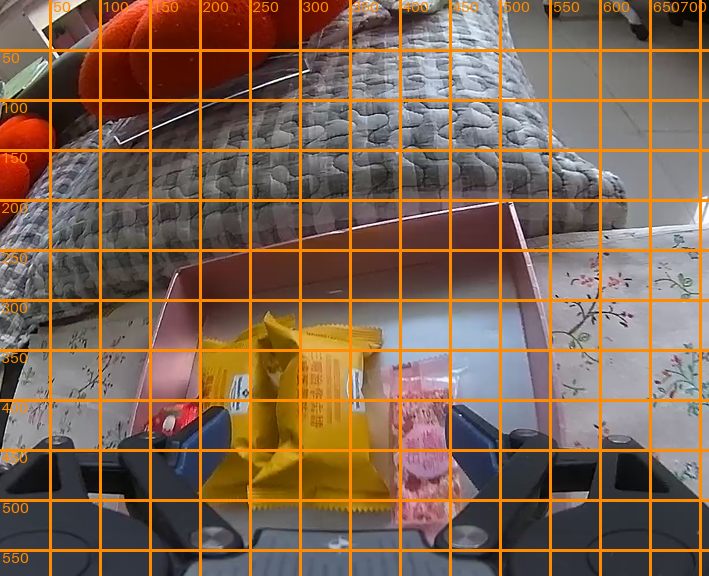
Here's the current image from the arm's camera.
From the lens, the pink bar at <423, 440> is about 201 millimetres away.
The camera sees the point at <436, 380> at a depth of 222 millimetres.
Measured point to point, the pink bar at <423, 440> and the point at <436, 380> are 35 millimetres apart.
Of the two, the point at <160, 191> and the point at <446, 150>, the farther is the point at <160, 191>.
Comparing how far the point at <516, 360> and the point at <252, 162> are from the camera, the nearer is the point at <516, 360>.
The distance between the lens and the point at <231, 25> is 300 millimetres.
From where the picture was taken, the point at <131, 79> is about 344 millimetres away.
